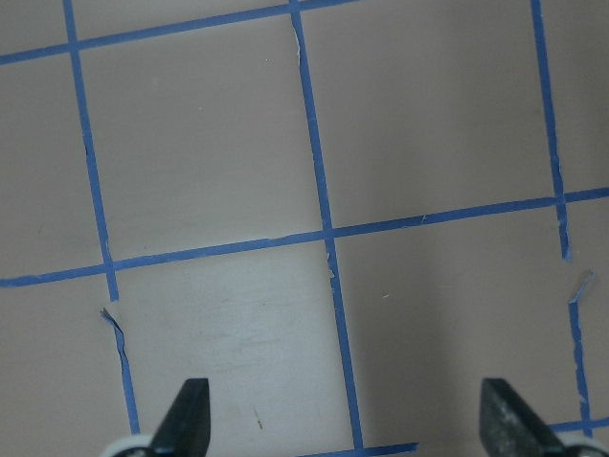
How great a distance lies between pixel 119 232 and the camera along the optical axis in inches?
18.92

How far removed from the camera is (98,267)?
484mm

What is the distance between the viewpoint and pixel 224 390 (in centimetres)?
48.3

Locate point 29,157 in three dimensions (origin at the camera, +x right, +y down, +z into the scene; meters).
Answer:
(-0.299, -0.077, 0.482)

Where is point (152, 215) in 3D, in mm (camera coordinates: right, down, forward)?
(-163, -14, 478)

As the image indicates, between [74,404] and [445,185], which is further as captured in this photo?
[74,404]

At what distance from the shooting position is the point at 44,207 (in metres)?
0.484

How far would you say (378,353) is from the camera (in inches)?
18.60

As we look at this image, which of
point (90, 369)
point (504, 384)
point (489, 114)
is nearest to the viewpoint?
point (504, 384)

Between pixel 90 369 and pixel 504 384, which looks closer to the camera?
pixel 504 384

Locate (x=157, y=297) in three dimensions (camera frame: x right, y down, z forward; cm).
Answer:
(-15.9, 7.5, 48.2)

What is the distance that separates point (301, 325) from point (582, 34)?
1.370 ft

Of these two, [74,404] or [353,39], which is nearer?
[353,39]

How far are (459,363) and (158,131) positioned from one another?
404 mm

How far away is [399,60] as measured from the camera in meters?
0.457

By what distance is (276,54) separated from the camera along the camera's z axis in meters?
0.463

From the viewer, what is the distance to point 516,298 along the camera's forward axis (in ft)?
1.517

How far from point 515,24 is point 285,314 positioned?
0.384 metres

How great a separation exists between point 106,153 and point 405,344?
37.9 centimetres

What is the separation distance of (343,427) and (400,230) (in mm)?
222

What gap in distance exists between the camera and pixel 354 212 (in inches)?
18.35

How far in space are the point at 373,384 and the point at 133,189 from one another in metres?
0.332

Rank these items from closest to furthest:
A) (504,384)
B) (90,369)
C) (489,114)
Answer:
1. (504,384)
2. (489,114)
3. (90,369)
